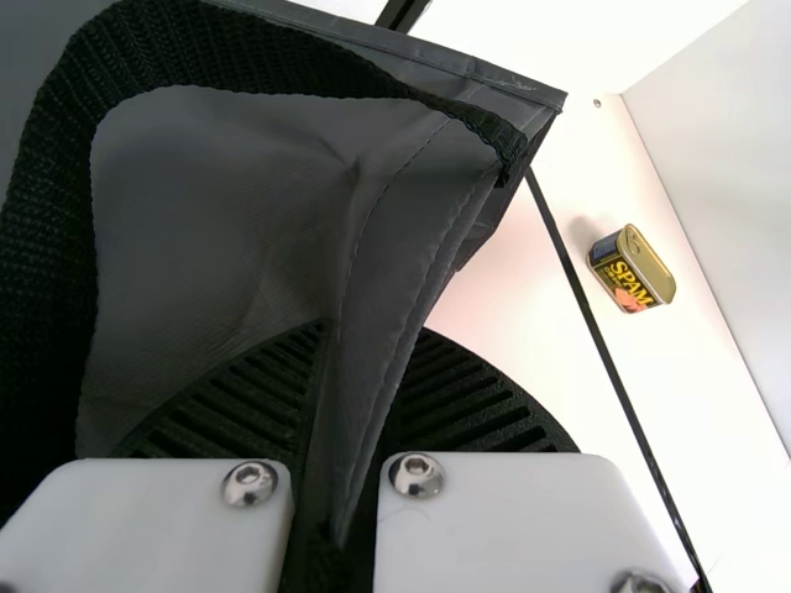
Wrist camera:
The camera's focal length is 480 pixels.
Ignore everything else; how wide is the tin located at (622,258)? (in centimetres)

About 6.7 centimetres

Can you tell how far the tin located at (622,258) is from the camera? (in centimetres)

About 52.1 centimetres

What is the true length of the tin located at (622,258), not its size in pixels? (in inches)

About 3.7 inches

